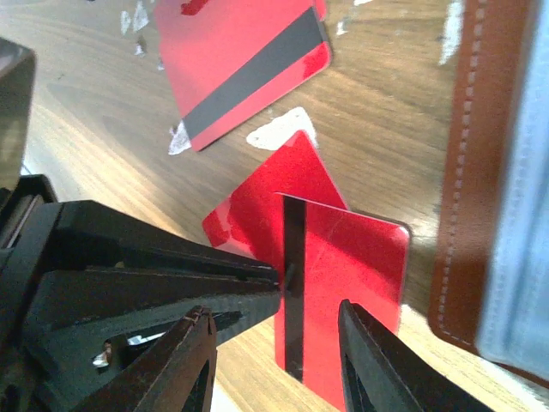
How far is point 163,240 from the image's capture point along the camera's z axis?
0.124m

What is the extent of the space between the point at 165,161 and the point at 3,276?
10.3 centimetres

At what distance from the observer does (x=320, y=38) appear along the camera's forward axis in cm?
9.9

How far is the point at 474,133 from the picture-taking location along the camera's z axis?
0.240 feet

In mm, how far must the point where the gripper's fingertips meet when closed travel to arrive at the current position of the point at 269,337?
68

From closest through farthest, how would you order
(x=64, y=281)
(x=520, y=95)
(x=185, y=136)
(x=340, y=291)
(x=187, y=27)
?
(x=520, y=95) → (x=64, y=281) → (x=340, y=291) → (x=187, y=27) → (x=185, y=136)

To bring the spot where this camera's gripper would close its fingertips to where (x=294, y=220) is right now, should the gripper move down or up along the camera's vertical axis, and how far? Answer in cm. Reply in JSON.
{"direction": "up", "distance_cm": 2.8}

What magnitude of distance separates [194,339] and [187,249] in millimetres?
53

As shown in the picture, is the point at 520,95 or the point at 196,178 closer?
the point at 520,95

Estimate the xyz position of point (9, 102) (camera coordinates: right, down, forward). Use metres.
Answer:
(-0.065, -0.026, 0.081)

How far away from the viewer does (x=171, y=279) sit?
4.31 inches

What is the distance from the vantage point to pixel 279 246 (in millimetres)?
136

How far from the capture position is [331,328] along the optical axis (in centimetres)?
12.7

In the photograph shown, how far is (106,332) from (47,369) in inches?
0.72

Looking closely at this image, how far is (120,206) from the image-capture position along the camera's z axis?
250 mm

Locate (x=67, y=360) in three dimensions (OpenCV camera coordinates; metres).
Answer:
(-0.058, 0.043, 0.093)

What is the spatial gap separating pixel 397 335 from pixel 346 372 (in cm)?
2.7

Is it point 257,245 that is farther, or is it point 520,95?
point 257,245

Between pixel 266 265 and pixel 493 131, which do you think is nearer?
pixel 493 131

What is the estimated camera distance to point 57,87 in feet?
0.935

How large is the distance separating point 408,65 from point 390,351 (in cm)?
6.7

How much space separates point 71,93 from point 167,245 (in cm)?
21.3

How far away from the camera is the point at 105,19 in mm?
191

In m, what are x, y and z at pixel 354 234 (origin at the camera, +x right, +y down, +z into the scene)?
(0.025, 0.009, 0.108)

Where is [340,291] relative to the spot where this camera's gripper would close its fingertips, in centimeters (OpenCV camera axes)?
(2.2, -0.3, 2.3)

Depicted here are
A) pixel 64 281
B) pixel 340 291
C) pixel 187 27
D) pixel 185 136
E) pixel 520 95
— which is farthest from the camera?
pixel 185 136

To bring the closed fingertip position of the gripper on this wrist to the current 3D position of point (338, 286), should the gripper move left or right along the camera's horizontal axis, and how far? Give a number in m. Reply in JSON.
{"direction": "right", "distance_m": 0.022}
